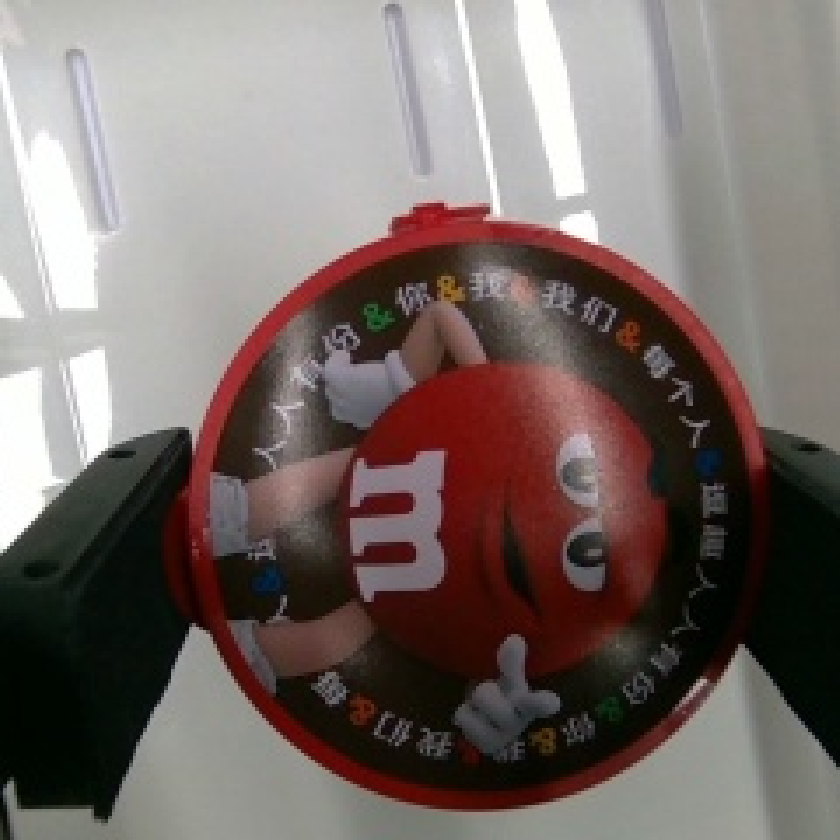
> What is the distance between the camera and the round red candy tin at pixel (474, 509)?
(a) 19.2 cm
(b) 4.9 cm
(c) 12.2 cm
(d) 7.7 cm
d
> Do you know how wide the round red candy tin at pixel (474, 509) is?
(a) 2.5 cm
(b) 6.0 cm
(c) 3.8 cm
b
